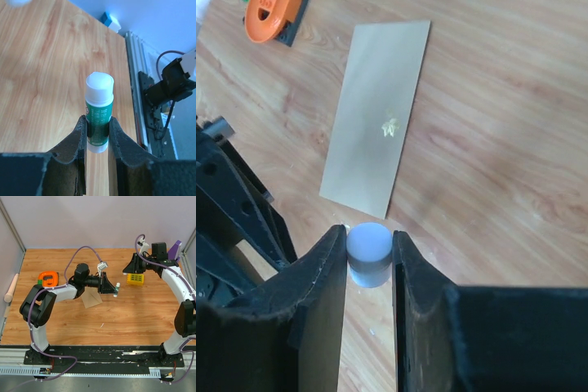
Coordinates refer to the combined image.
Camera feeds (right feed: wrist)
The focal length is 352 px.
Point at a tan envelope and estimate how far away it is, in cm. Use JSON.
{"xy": [376, 155], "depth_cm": 40.6}
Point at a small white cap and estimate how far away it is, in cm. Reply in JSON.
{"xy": [369, 253], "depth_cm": 14.0}
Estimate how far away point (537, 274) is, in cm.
30.2
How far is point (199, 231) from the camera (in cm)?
20.2
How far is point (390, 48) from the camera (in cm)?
40.4
